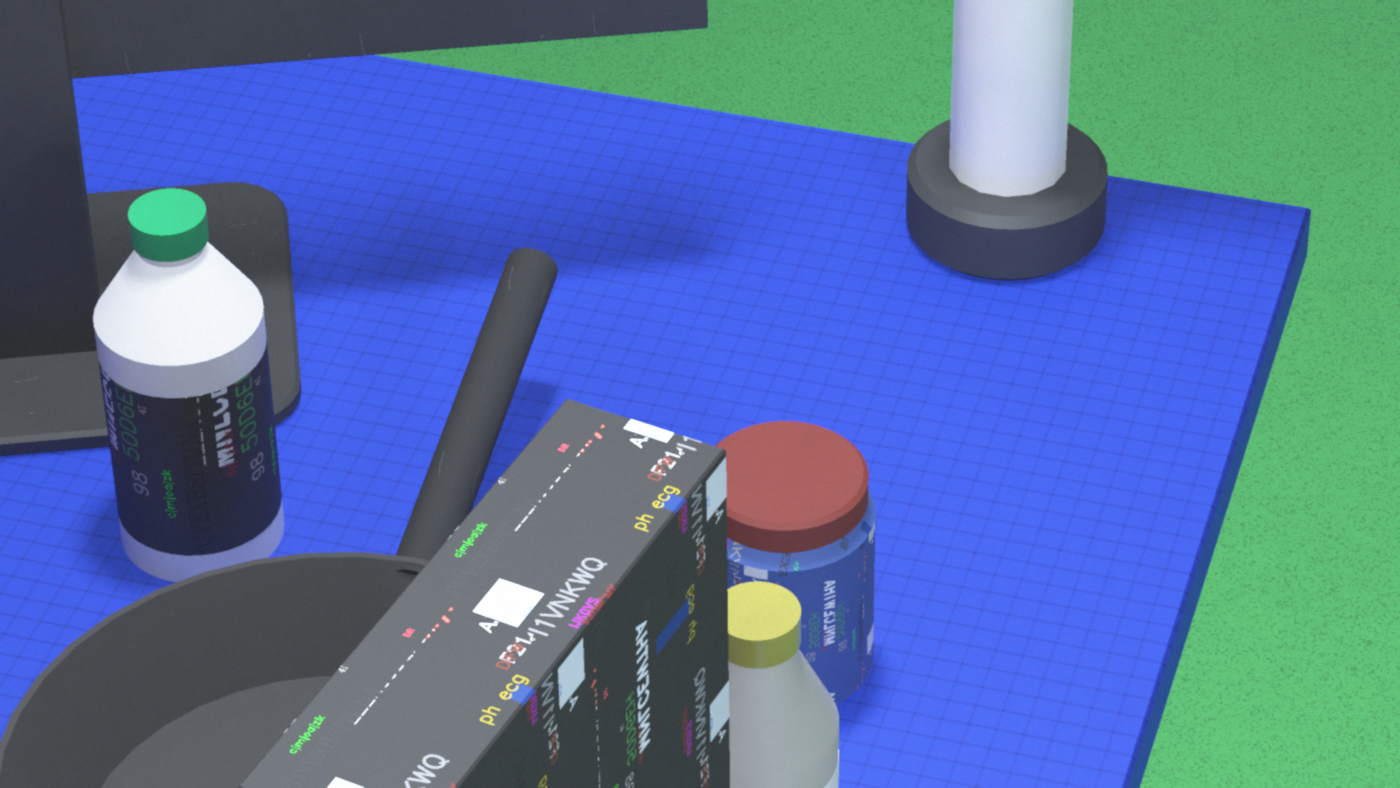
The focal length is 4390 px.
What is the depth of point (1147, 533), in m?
1.783
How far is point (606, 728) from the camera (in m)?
1.337
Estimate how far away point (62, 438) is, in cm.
182.7
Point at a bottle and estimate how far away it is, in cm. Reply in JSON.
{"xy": [187, 398], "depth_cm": 170.7}
